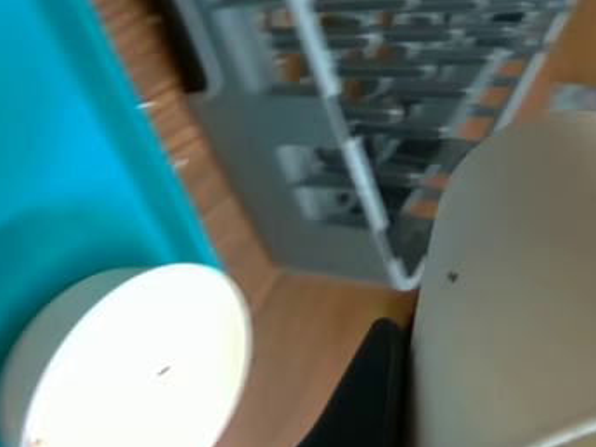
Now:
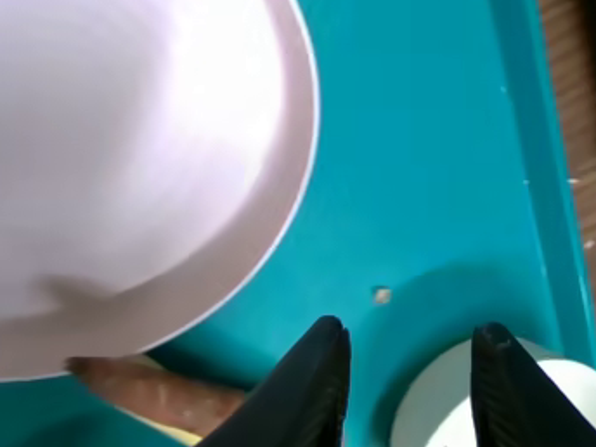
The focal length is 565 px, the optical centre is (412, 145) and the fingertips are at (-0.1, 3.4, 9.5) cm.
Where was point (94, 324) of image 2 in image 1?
out of view
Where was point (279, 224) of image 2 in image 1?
out of view
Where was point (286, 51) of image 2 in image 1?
out of view
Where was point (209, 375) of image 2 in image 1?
out of view
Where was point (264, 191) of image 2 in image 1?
out of view
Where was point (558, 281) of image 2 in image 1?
[155, 201]
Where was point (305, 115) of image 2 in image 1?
out of view
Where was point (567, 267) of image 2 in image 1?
[160, 186]
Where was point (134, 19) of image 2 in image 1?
out of view
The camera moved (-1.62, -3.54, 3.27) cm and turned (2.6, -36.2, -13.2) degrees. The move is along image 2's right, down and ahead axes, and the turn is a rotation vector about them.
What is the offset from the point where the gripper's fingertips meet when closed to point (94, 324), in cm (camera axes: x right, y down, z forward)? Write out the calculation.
Match in image 1: out of view, so can't triangulate
Depth ≈ 20.8 cm
Right of the camera = (x - centre x) · depth / focal length = (94 - 412) · 20.8 / 565 = -11.7 cm
Down from the camera = (y - centre y) · depth / focal length = (324 - 145) · 20.8 / 565 = 6.6 cm
From the fingertips = (right, down, depth) - fingertips = (-11.7, 6.6, 20.8) - (-0.1, 3.4, 9.5) = (-11.6, 3.2, 11.3) cm
Would the fingertips close on that exact spot? no
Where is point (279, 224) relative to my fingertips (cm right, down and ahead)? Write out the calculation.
Match in image 1: out of view, so can't triangulate
Depth ≈ 22.0 cm
Right of the camera = (x - centre x) · depth / focal length = (279 - 412) · 22.0 / 565 = -5.2 cm
Down from the camera = (y - centre y) · depth / focal length = (224 - 145) · 22.0 / 565 = 3.1 cm
From the fingertips = (right, down, depth) - fingertips = (-5.2, 3.1, 22.0) - (-0.1, 3.4, 9.5) = (-5.1, -0.3, 12.5) cm
Would the fingertips close on that exact spot? no
